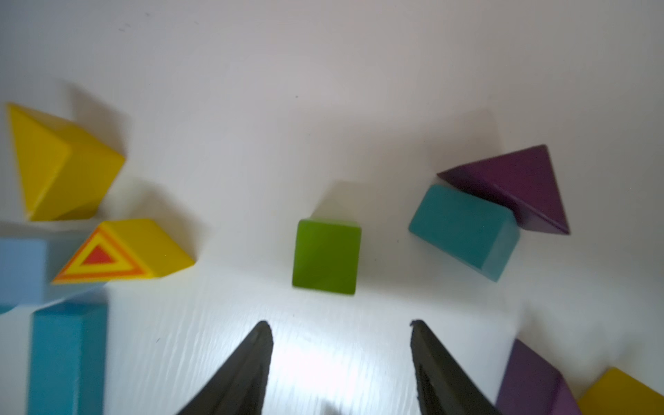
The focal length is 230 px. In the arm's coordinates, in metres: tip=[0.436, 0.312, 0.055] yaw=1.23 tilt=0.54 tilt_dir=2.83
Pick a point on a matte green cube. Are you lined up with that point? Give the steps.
Matte green cube: pixel (325, 257)
Where the gripper would land: (338, 304)
Gap right in the picture: about -0.006 m
Gap up in the picture: about 0.028 m
Picture right, in the arm's axes = (cos(yaw), sin(yaw)) = (cos(1.23), sin(1.23)) = (0.334, 0.942)
Picture up, in the arm's axes = (-sin(yaw), cos(yaw)) = (-0.942, 0.334)
Move = gap right * picture right + gap up * picture up = -0.006 * (0.334, 0.942) + 0.028 * (-0.942, 0.334) = (-0.028, 0.004) m
Target = tip + move = (0.436, 0.312) + (-0.028, 0.004) = (0.408, 0.316) m
Length of the move = sqrt((-0.028)^2 + 0.004^2) = 0.028 m
Lined up (within 0.02 m)? 0.028 >= 0.02, so no
